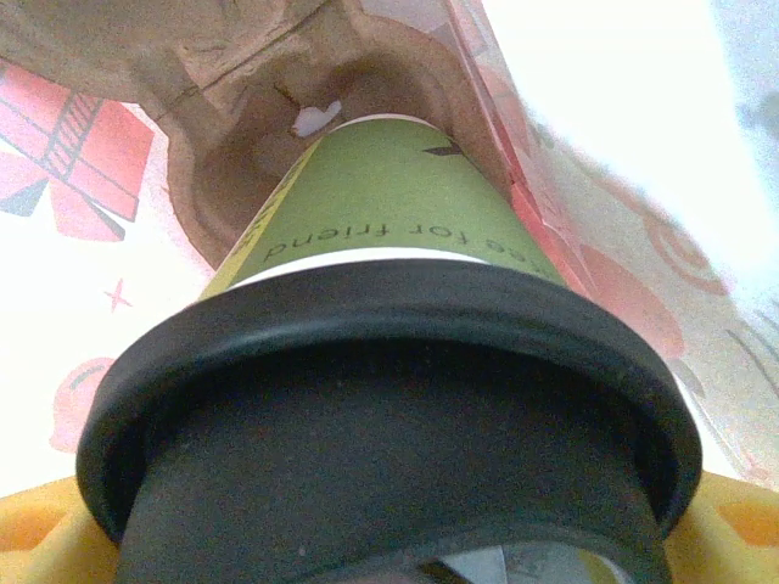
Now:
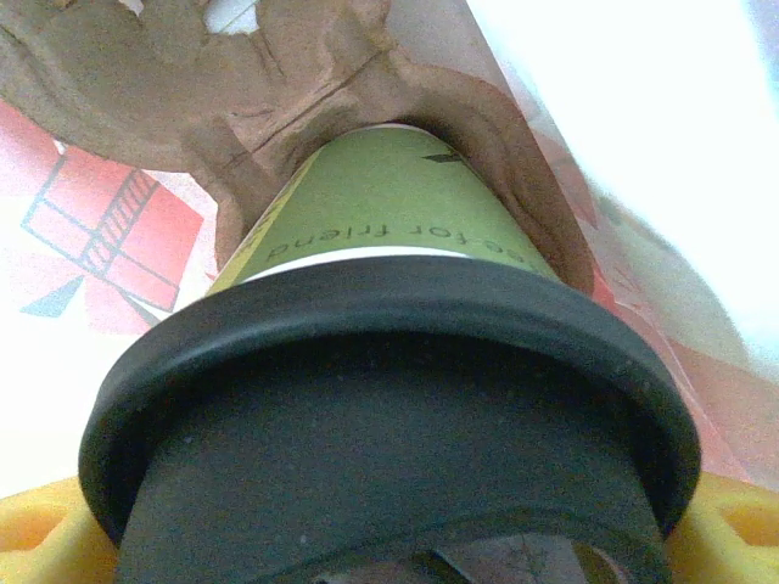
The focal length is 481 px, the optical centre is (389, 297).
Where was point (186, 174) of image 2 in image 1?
[136, 105]
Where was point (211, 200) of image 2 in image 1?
[161, 130]
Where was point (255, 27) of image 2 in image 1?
out of view
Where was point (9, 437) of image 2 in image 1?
out of view
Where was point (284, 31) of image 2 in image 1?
out of view
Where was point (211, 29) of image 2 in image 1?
out of view
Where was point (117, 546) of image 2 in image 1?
on the gripper
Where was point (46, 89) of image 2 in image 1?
out of view
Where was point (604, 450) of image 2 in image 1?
on the gripper
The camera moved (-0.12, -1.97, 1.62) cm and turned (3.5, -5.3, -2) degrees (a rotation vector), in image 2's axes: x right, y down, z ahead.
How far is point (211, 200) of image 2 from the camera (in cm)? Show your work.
Match in image 1: (161, 130)
Lens distortion: small
Without the rotation = (161, 130) rotated by (-3.5, 5.3, 2) degrees = (222, 161)
Parallax in y = 161 − 200 = -39 px
Pixels from centre = 161 − 297 = -136 px
Depth = (focal length × move down − pixels from centre × move ahead) ÷ parallax = (481 × (-1.97) − (-136) × 1.62) ÷ (-39) = (-947.57 − (-220.32)) ÷ (-39) = -727.25 ÷ (-39) = 18.6 cm
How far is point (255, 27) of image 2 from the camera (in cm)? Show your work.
Match in image 1: out of view, so can't triangulate
Depth by eye ≈ 15.7 cm
